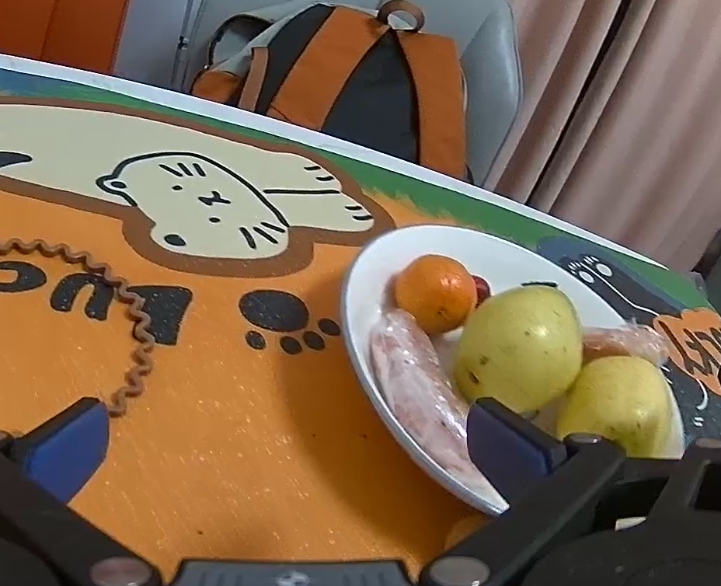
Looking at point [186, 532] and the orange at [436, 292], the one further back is the orange at [436, 292].
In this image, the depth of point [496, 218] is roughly 0.48 m.
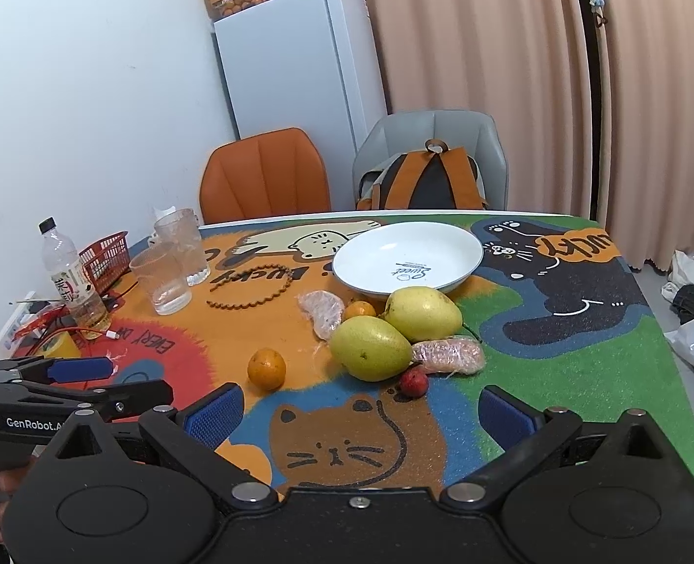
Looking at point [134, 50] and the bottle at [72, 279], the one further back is point [134, 50].
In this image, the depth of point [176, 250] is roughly 0.55 m.
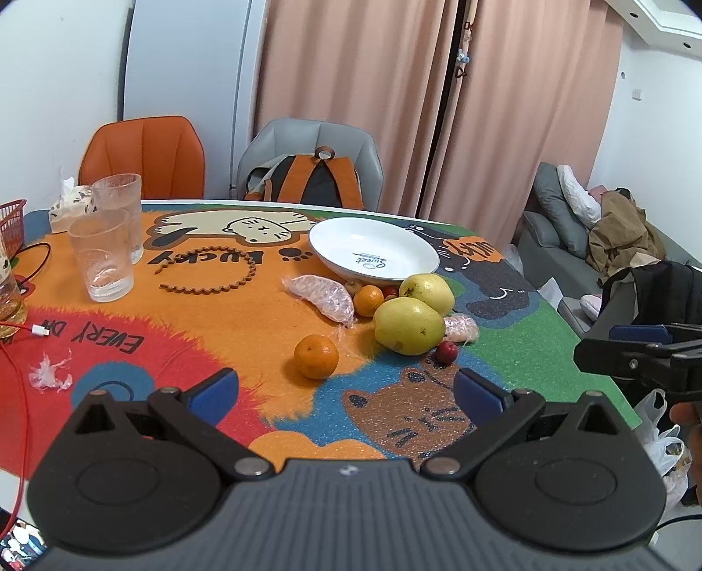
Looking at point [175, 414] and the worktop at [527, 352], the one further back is the worktop at [527, 352].
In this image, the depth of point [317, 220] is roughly 0.65 m.
